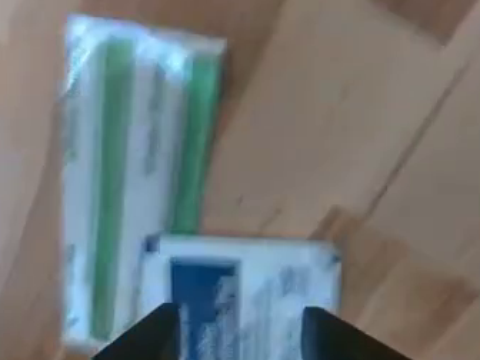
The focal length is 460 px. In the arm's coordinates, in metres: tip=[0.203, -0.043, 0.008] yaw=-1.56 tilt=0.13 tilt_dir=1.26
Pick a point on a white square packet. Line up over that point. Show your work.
White square packet: at (245, 310)
Where the gripper would land: (252, 304)
Offset right in the image ≈ -0.002 m
Offset up in the image ≈ -0.002 m
Image right, in the arm's axes = (cos(yaw), sin(yaw)) = (cos(-1.56), sin(-1.56)) = (0.011, -1.000)
Image up, in the arm's axes = (-sin(yaw), cos(yaw)) = (1.000, 0.011)
Move = offset right * image right + offset up * image up = -0.002 * (0.011, -1.000) + (-0.002) * (1.000, 0.011) = (-0.002, 0.002) m
Target = tip + move = (0.203, -0.043) + (-0.002, 0.002) = (0.201, -0.041) m
Distance to move = sqrt((-0.002)^2 + 0.002^2) = 0.003 m
Lined up before moving (within 0.02 m)? 0.003 < 0.02, so yes
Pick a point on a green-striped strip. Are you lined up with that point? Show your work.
Green-striped strip: at (129, 159)
Where the gripper would land: (252, 304)
Offset right in the image ≈ -0.031 m
Offset up in the image ≈ 0.038 m
Image right, in the arm's axes = (cos(yaw), sin(yaw)) = (cos(-1.56), sin(-1.56)) = (0.011, -1.000)
Image up, in the arm's axes = (-sin(yaw), cos(yaw)) = (1.000, 0.011)
Move = offset right * image right + offset up * image up = -0.031 * (0.011, -1.000) + 0.038 * (1.000, 0.011) = (0.038, 0.031) m
Target = tip + move = (0.203, -0.043) + (0.038, 0.031) = (0.241, -0.012) m
Distance to move = sqrt(0.038^2 + 0.031^2) = 0.049 m
Lined up (within 0.02 m)? 0.049 >= 0.02, so no
